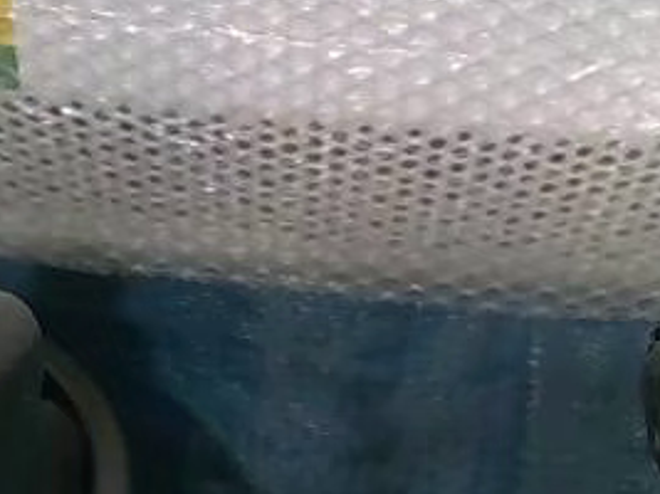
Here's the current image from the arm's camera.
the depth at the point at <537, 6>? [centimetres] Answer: 28.1 cm.
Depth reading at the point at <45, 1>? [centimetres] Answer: 28.8 cm.
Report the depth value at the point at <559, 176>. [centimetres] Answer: 31.0 cm.
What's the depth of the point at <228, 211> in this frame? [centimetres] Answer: 32.3 cm.
